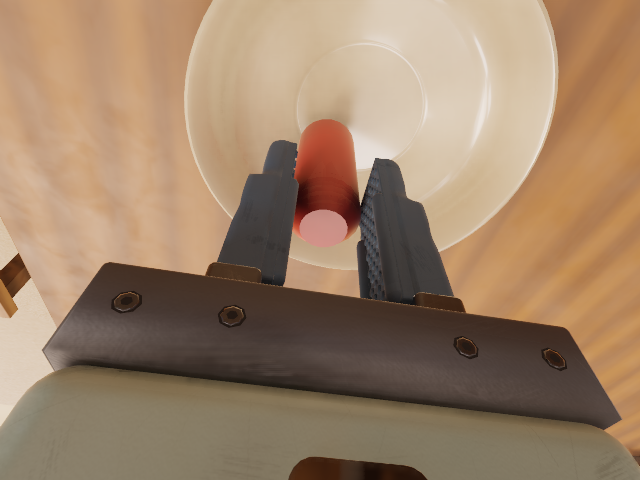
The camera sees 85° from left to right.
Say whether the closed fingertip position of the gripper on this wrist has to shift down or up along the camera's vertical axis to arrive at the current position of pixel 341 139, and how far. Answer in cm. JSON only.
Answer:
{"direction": "up", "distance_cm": 2.5}

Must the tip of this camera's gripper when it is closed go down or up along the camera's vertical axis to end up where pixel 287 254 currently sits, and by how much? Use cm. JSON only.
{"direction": "down", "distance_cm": 3.0}

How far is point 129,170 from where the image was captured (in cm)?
25.2

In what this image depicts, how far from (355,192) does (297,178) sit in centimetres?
2.7

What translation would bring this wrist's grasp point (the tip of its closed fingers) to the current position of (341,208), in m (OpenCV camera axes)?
(0.004, 0.013, -0.010)

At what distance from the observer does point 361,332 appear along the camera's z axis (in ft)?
0.210

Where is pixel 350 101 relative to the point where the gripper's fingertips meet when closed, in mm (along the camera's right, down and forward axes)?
(14, -56, 57)

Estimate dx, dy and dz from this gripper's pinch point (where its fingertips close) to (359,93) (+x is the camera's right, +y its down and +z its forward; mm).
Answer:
(19, -59, 54)

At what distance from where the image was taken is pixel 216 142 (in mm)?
196

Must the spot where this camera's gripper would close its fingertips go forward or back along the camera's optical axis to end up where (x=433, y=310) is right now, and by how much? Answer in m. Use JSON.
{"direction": "back", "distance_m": 0.080}

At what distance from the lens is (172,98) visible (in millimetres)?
218

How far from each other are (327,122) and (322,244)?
7.7 cm

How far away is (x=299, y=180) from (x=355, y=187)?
25 mm

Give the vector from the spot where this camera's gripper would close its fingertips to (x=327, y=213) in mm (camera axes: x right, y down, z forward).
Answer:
(-1, 16, -11)

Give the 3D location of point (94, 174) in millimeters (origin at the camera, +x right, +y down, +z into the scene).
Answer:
(-163, -47, 255)

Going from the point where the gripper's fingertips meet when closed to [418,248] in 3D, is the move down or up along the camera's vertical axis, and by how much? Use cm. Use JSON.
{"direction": "down", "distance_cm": 2.9}

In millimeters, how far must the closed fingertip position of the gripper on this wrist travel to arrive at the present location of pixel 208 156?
80

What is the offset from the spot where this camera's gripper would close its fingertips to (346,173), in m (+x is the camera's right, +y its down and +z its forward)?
(0.007, -0.003, 0.005)

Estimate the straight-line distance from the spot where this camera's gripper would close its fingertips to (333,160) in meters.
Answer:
0.013

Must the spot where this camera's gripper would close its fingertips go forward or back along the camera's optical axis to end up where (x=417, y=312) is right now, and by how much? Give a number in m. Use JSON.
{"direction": "back", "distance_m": 0.081}
